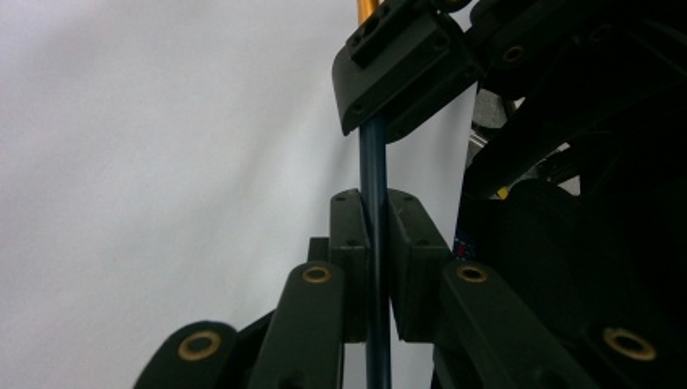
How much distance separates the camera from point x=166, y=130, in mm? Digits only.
144

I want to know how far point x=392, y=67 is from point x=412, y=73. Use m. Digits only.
0.005

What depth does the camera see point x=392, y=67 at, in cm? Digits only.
8.6

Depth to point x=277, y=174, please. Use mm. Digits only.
158

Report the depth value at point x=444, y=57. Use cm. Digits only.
9.5

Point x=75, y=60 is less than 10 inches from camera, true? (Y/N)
Y

